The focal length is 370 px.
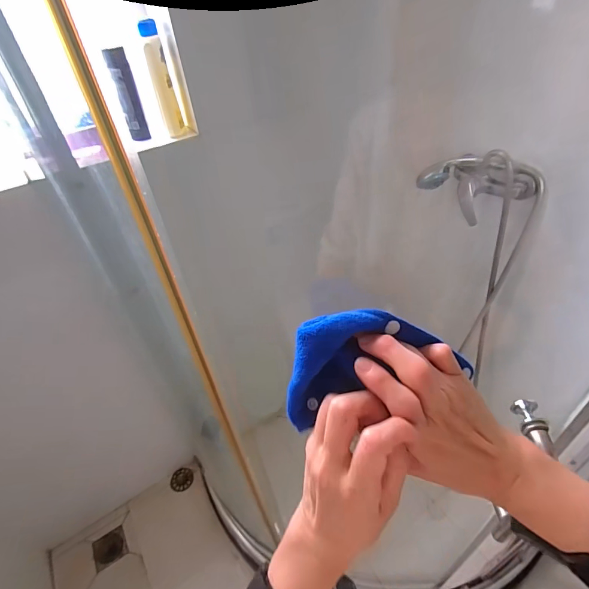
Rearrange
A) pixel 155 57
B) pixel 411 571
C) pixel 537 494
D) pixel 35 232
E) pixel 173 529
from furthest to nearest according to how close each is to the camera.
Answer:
pixel 173 529 → pixel 411 571 → pixel 35 232 → pixel 155 57 → pixel 537 494

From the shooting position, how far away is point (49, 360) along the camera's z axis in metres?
0.979

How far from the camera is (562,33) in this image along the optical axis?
75.6cm

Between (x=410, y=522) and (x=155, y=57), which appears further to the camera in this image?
(x=410, y=522)

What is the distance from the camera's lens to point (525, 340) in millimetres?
997

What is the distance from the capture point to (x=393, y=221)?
95.7 cm

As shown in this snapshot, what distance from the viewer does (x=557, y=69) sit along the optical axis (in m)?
0.768

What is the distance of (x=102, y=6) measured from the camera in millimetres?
658

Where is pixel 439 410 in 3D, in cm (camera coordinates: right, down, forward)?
(10.1, 8.1, 25.6)

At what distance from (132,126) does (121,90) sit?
68mm

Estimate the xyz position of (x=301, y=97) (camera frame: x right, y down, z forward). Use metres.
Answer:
(0.019, -0.506, 0.941)

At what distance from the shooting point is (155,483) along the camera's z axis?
1306 millimetres

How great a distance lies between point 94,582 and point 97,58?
4.677ft

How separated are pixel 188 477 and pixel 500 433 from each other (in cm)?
130.7

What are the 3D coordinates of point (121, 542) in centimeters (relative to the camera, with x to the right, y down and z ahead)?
(-57.7, 82.4, 122.2)

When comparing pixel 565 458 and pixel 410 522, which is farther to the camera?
pixel 410 522

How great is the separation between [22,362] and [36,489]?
380 millimetres

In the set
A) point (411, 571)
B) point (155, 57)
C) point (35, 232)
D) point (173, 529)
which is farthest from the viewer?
point (173, 529)

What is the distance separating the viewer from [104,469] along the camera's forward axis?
1.174 meters

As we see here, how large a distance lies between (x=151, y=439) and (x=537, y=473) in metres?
1.268

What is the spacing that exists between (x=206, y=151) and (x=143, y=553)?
1.232m

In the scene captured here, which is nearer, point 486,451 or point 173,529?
point 486,451

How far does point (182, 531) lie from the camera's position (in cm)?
120.3
